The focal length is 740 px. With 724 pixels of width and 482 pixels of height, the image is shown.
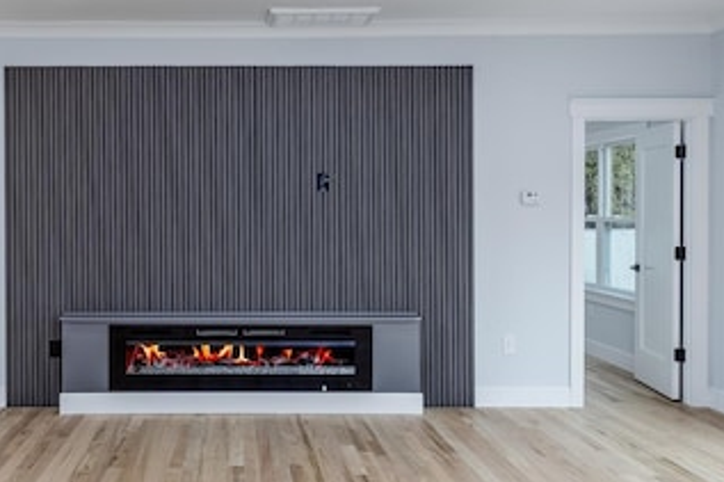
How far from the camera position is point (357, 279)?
5444 mm

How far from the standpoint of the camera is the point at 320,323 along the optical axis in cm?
521

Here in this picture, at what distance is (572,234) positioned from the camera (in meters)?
5.71

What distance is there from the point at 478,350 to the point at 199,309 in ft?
6.74

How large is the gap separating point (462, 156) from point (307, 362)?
6.11ft

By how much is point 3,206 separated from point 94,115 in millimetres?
944

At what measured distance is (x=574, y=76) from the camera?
5.72m

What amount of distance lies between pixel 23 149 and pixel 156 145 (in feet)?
3.15

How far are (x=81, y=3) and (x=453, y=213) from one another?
117 inches

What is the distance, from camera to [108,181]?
5.13 meters

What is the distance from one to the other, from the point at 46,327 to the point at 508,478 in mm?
3225

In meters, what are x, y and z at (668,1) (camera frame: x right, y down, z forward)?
(1.95, -1.58, 5.22)

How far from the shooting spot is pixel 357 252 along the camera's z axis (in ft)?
17.8

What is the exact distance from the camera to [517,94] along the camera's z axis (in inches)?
223

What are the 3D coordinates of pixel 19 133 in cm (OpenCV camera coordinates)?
(-247, -78, 499)

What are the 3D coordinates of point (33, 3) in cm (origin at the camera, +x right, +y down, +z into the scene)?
(-214, -155, 449)

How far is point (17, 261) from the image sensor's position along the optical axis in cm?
500

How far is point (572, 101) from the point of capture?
5703 mm
